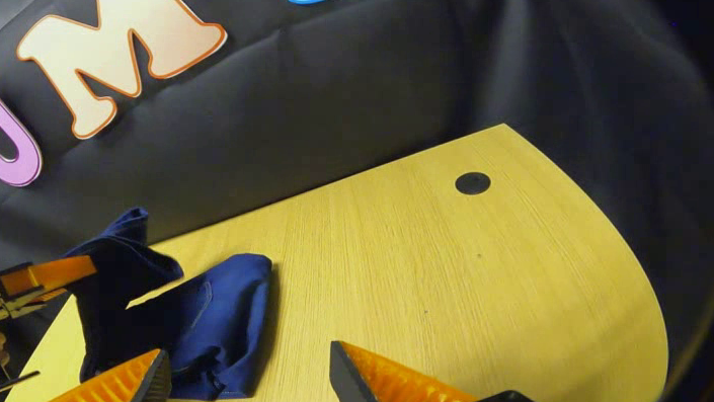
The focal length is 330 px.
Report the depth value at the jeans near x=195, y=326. 373 millimetres.
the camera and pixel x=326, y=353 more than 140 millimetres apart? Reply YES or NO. YES.
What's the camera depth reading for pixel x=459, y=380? 275 millimetres.
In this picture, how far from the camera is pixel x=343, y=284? 434 millimetres.
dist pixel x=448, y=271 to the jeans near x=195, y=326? 341 millimetres.
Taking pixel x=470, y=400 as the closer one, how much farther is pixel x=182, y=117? 403 millimetres.
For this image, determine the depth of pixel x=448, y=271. 397 millimetres.
